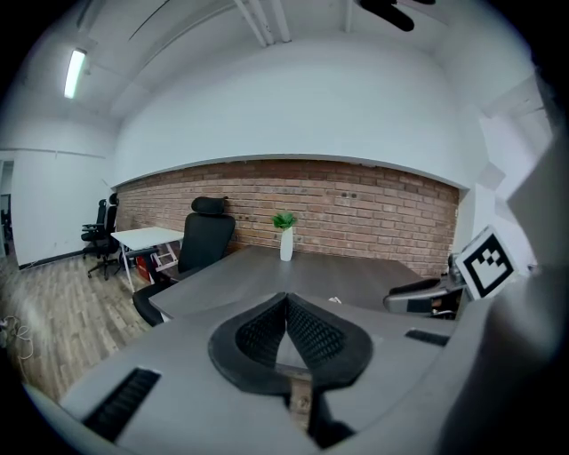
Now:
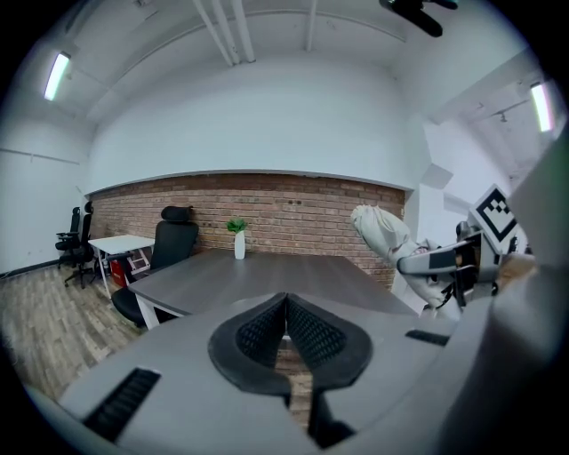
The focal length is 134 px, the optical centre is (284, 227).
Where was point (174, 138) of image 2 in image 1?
[205, 121]
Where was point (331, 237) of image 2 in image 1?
[387, 238]
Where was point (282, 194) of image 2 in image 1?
[334, 185]
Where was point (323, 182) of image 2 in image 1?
[380, 173]
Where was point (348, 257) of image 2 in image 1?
[402, 261]
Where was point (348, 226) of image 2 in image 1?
[406, 226]
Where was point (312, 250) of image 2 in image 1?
[365, 252]
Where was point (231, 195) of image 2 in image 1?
[273, 185]
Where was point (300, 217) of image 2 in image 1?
[355, 213]
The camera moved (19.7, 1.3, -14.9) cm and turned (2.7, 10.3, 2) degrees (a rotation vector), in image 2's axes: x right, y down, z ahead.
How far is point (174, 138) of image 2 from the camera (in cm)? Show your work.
Match in image 1: (205, 121)
Lens distortion: too large to triangulate
Depth by eye ~ 95.4 cm
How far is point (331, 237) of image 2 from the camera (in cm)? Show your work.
Match in image 1: (387, 238)
Lens distortion: too large to triangulate
Depth by eye ~ 113.0 cm
